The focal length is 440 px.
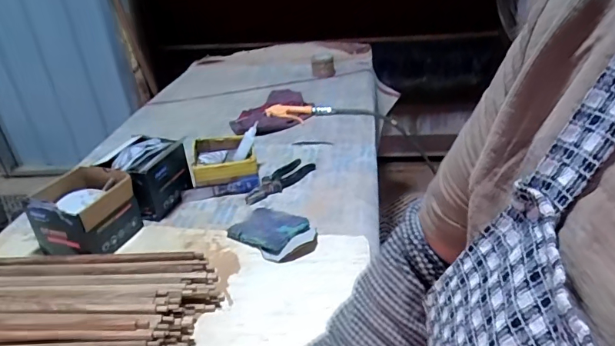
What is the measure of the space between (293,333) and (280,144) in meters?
0.56

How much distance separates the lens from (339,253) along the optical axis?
0.73 metres

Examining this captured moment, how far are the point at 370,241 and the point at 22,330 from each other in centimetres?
52.1

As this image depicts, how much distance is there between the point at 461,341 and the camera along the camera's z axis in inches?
8.87

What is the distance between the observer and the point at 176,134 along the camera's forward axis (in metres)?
1.39

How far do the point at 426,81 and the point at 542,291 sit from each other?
202.8 cm

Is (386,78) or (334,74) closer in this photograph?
(334,74)

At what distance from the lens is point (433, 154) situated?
216.5cm

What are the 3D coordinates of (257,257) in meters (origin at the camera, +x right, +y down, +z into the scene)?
(-0.084, 0.144, 0.742)

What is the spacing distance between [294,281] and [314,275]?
0.03 meters

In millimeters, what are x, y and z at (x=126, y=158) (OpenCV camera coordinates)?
(-343, -27, 828)

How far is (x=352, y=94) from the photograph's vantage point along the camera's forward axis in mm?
1358

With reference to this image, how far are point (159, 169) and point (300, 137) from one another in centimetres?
37.9

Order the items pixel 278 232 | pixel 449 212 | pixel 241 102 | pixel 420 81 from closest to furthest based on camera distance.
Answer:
pixel 449 212 < pixel 278 232 < pixel 241 102 < pixel 420 81

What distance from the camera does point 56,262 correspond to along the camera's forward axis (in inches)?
27.41

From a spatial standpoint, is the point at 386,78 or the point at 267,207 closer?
the point at 267,207

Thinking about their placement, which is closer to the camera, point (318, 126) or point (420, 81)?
point (318, 126)

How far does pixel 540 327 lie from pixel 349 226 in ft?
1.98

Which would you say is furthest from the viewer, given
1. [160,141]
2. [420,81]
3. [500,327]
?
[420,81]

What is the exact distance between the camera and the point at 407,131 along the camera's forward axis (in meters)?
2.08

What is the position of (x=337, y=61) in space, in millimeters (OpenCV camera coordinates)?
(103, -378, 1475)

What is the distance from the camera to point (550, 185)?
0.669ft

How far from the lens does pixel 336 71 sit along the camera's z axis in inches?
56.72
